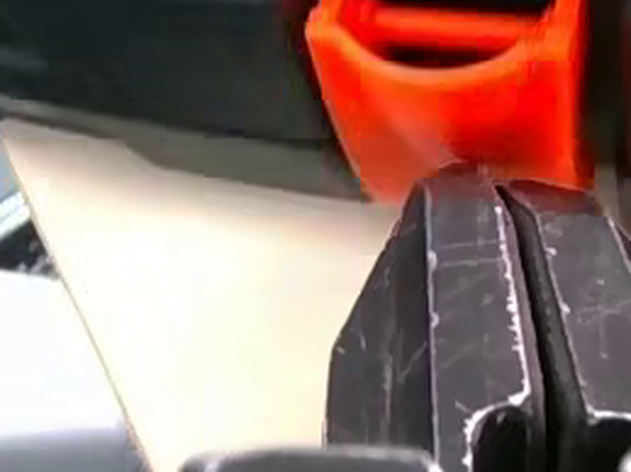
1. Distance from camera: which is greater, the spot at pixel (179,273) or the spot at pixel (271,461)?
spot at pixel (179,273)
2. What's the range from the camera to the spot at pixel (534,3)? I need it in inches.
3.7
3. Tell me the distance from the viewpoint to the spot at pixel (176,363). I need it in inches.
5.9
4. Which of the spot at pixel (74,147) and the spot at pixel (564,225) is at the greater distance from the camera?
spot at pixel (74,147)
